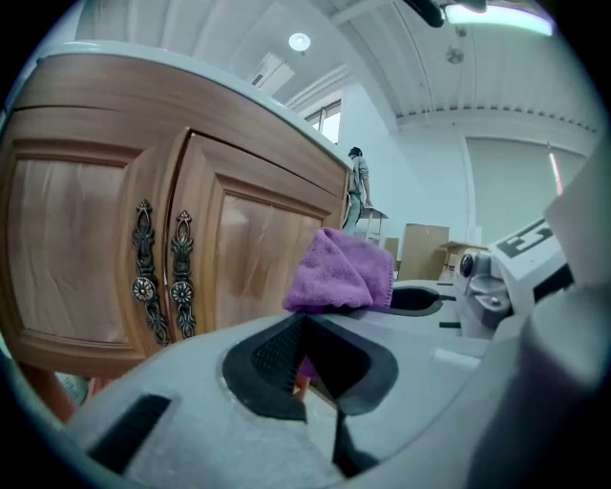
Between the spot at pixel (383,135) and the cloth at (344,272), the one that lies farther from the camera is the spot at pixel (383,135).
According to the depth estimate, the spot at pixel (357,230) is 213.5 centimeters from the camera.
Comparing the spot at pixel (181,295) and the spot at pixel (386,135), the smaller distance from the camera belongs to the spot at pixel (181,295).
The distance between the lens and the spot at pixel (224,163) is 13.3 centimeters.
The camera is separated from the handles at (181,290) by 11.5 centimeters.
